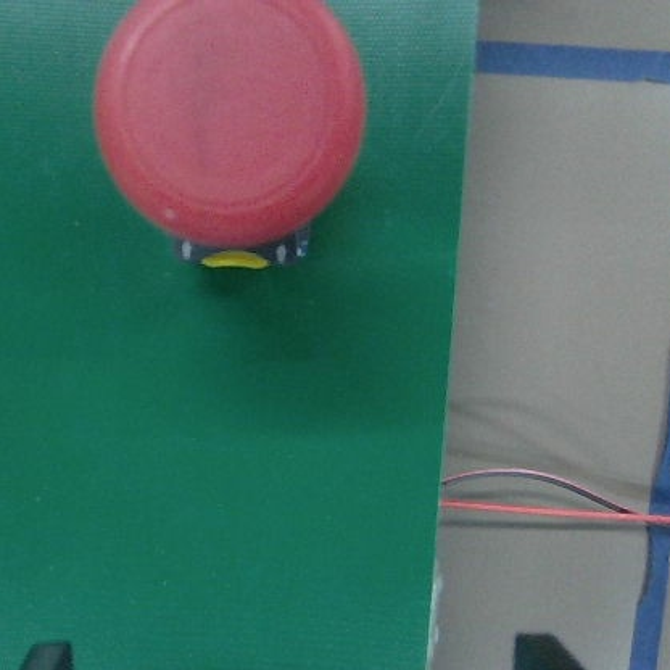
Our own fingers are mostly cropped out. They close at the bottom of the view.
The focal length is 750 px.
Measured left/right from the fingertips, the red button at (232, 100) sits 1.2 cm to the left.
